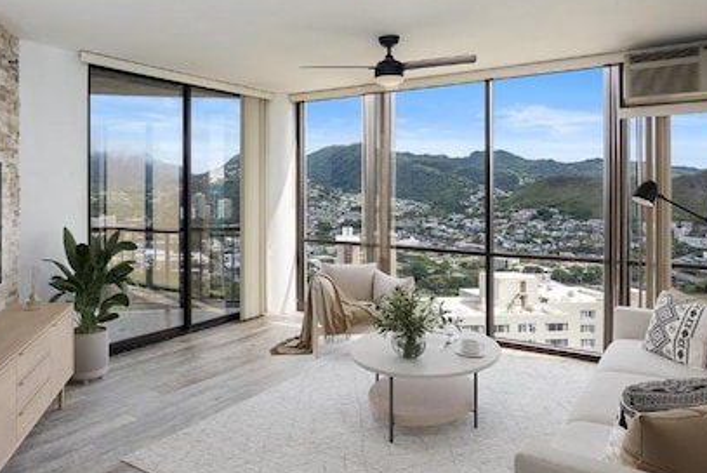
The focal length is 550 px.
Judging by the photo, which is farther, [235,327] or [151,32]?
[235,327]

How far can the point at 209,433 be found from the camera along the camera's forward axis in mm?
3293

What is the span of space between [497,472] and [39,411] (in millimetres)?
2522

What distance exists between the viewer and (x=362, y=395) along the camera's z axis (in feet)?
13.2

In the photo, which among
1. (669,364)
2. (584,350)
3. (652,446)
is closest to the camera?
(652,446)

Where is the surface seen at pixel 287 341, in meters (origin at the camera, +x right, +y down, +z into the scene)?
(-0.67, 1.03, 5.42)

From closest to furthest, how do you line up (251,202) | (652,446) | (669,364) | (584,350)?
1. (652,446)
2. (669,364)
3. (584,350)
4. (251,202)

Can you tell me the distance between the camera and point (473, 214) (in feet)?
18.8

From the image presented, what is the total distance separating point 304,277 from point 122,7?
13.4ft

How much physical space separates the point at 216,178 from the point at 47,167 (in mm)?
1978

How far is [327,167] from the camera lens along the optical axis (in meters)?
6.62

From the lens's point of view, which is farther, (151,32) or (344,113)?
(344,113)

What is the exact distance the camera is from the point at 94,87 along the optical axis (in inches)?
183

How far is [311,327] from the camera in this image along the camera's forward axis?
513 centimetres

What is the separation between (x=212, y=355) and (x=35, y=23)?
3003 mm

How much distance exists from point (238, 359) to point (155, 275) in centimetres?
121

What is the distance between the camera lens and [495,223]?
5628mm

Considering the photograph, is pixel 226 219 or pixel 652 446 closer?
pixel 652 446

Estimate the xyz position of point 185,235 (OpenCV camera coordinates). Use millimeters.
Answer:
(-1734, -9, 5504)

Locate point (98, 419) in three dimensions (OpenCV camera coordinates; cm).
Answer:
(-165, 118, 339)

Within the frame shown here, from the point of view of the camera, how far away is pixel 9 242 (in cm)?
378

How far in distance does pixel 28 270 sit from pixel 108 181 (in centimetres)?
108

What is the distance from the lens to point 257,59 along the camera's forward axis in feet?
15.9
